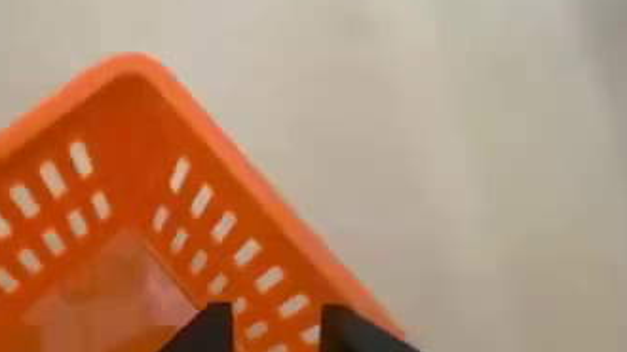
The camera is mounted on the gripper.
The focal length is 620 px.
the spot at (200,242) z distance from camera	142 millimetres
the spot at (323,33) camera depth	198 millimetres
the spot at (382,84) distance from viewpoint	197 millimetres
